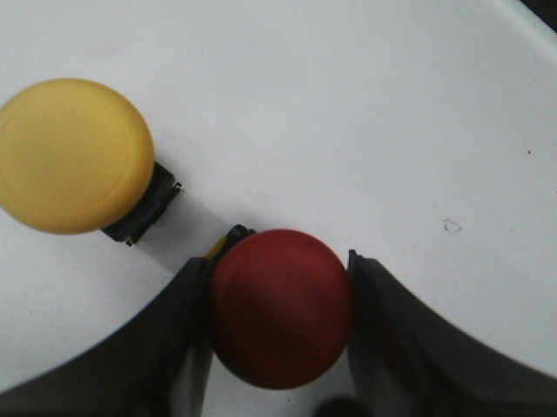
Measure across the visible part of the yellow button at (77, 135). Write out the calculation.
True size: about 3.7 cm
Edge pixels: (77, 79), (77, 232)
Size in the image = 232 - 79 = 153 px
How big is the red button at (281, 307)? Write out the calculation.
True size: about 3.8 cm
Edge pixels: (281, 229), (281, 388)
Size in the image = 388 - 229 = 159 px
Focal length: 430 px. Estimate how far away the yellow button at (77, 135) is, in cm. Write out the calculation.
Depth = focal length * true size / size in the image = 430 * 3.7 / 153 = 10.4 cm
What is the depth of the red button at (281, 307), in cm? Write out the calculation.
Depth = focal length * true size / size in the image = 430 * 3.8 / 159 = 10.3 cm
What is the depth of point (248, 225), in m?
0.183
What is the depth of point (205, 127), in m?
0.186
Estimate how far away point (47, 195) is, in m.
0.101
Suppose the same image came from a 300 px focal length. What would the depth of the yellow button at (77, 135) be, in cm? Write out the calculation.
Depth = focal length * true size / size in the image = 300 * 3.7 / 153 = 7.3 cm
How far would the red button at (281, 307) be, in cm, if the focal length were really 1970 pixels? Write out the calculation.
Depth = focal length * true size / size in the image = 1970 * 3.8 / 159 = 47.1 cm
